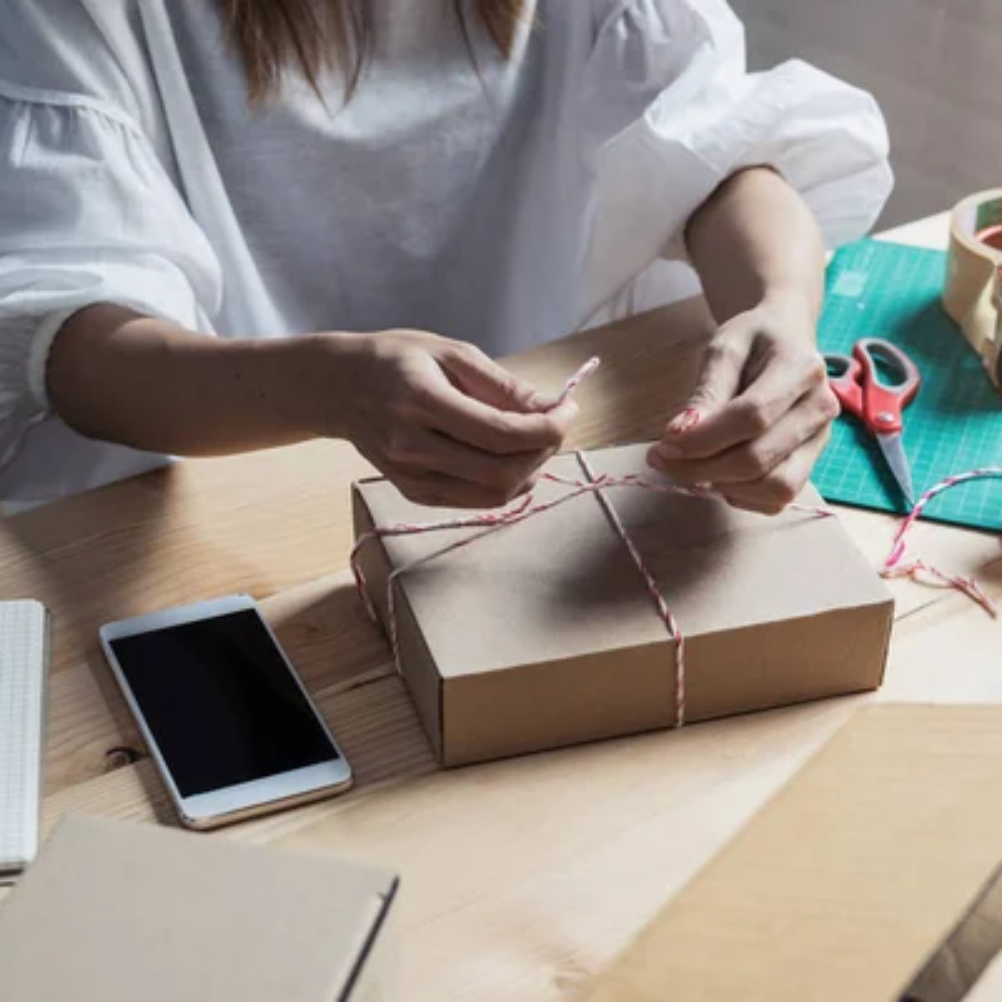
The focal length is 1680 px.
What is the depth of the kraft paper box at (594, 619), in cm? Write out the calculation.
Edges: (383, 629), (856, 544)
True span across the line of sight ≈ 20.6 cm
Span in pixels = √((856 - 383)² + (629 - 544)²) = 481 px
Depth = focal length × true span / span in pixels = 1680 × 20.6 / 481 = 72.0 cm
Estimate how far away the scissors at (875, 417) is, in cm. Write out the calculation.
Edges: (830, 353), (909, 512)
True span across the line of sight ≈ 9.9 cm
Span in pixels = √((909 - 830)² + (512 - 353)²) = 178 px
Depth = focal length × true span / span in pixels = 1680 × 9.9 / 178 = 93.4 cm
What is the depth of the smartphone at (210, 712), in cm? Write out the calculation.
Edges: (180, 606), (273, 813)
True span across the line of sight ≈ 9.8 cm
Span in pixels = √((273 - 180)² + (813 - 606)²) = 227 px
Depth = focal length × true span / span in pixels = 1680 × 9.8 / 227 = 72.5 cm
